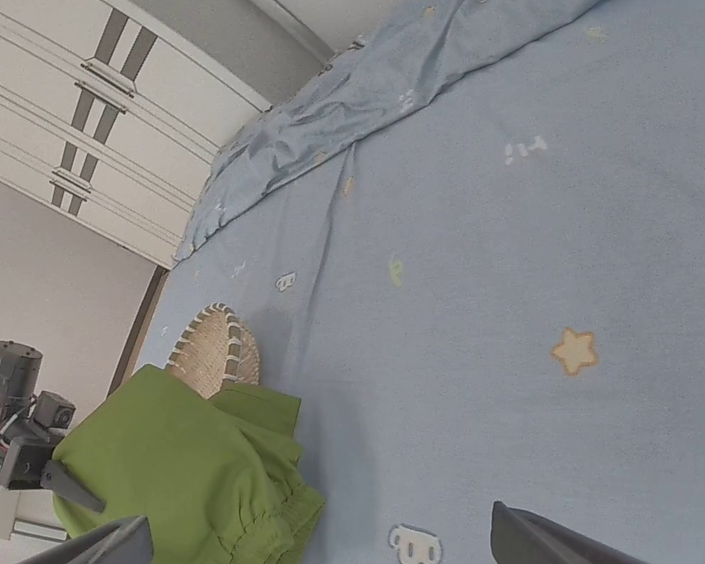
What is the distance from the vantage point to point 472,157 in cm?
45.0

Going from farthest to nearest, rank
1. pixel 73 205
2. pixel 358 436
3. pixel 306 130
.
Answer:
pixel 73 205 > pixel 306 130 > pixel 358 436

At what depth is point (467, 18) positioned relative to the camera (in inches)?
20.90

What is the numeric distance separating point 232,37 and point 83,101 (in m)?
0.692

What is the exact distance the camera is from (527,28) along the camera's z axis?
47.4 cm

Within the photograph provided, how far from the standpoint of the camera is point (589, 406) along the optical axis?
231 millimetres

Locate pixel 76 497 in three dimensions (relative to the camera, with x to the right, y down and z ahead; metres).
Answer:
(-0.251, 0.191, 0.241)

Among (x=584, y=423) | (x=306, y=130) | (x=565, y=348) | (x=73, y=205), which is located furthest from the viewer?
(x=73, y=205)

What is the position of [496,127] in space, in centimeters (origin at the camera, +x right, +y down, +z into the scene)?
(18.3, -19.7, 44.5)

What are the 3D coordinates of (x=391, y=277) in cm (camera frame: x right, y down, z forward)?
(4.6, -0.5, 44.1)

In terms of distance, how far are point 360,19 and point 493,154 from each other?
1.406 m

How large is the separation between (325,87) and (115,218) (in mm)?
1720

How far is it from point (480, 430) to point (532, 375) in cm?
6.0

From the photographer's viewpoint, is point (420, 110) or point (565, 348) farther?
point (420, 110)

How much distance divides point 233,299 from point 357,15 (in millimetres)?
1388

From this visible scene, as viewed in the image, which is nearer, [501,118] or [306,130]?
[501,118]

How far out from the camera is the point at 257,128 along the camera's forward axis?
110.9cm

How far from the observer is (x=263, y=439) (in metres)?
0.318

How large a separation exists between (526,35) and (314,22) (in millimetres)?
1311

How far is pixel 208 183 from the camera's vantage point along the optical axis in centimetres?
121.7

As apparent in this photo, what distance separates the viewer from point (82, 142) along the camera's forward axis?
1.443 metres

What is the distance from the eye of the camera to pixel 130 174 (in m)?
1.624

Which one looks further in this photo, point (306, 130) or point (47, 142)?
point (47, 142)
